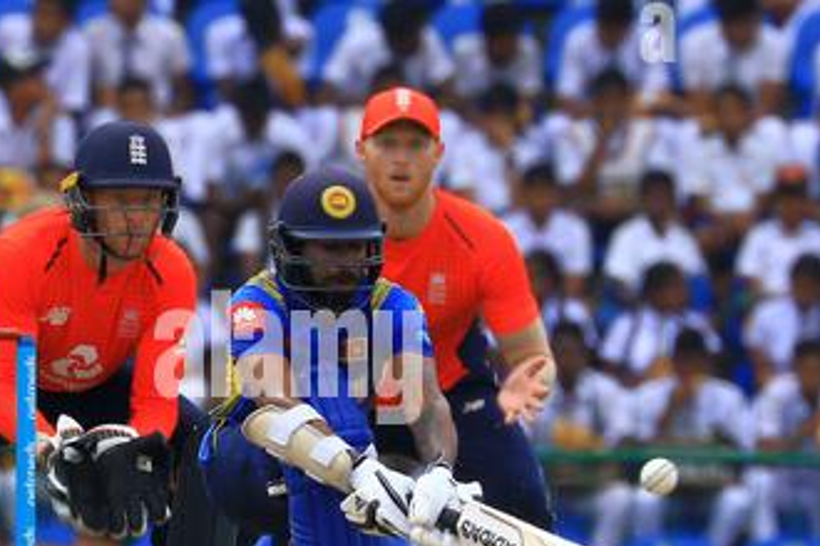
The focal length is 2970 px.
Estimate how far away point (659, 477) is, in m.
10.10
